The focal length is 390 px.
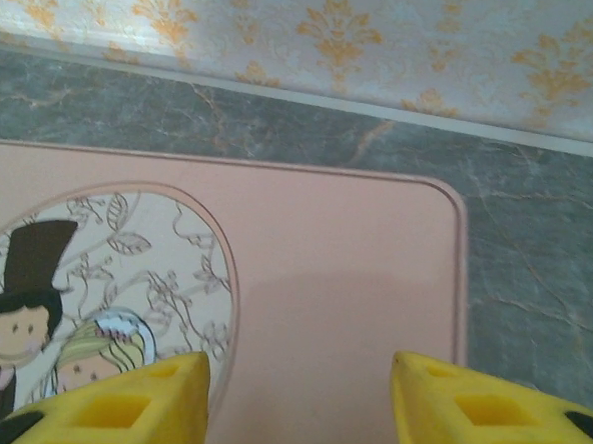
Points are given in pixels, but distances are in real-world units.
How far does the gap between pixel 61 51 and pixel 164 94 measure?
0.138 metres

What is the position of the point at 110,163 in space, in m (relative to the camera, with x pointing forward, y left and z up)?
(0.283, 0.134, 0.042)

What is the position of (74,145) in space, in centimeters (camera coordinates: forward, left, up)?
(29.8, 16.9, 5.8)

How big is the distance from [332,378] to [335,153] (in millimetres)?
142

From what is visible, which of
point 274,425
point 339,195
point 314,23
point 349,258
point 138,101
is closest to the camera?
point 274,425

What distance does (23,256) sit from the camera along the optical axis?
0.814 feet

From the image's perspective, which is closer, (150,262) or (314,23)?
(150,262)

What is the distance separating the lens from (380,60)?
27.1cm

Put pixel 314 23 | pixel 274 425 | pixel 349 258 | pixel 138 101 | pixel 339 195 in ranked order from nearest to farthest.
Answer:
pixel 274 425 → pixel 349 258 → pixel 339 195 → pixel 314 23 → pixel 138 101

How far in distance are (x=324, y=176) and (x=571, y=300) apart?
152 mm

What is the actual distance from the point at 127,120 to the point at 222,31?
101 mm

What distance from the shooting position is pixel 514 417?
6.8 cm

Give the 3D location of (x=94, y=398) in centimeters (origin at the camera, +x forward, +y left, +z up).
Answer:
(7.1, 3.7, -3.2)

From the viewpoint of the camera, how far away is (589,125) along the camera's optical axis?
0.821 feet

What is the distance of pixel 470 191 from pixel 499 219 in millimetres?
24

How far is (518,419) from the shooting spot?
0.066m

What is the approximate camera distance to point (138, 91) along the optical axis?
320 mm

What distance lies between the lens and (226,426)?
0.611 feet

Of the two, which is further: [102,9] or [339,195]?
[102,9]

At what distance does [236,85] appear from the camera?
30.8 cm

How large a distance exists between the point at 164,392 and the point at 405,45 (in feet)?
0.835

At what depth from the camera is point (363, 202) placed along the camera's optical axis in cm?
24.0
